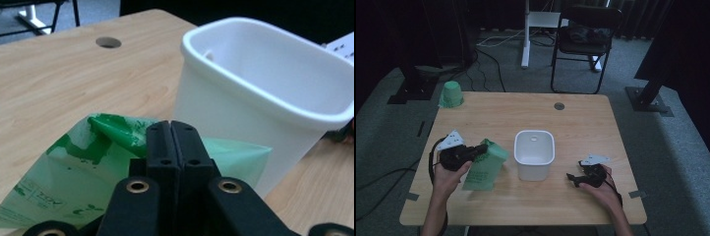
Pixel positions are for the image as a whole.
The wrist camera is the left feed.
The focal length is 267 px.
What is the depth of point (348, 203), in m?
0.31
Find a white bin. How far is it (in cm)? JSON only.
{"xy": [263, 98], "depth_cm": 15.6}
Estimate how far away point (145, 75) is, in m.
0.45
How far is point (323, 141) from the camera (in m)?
0.39
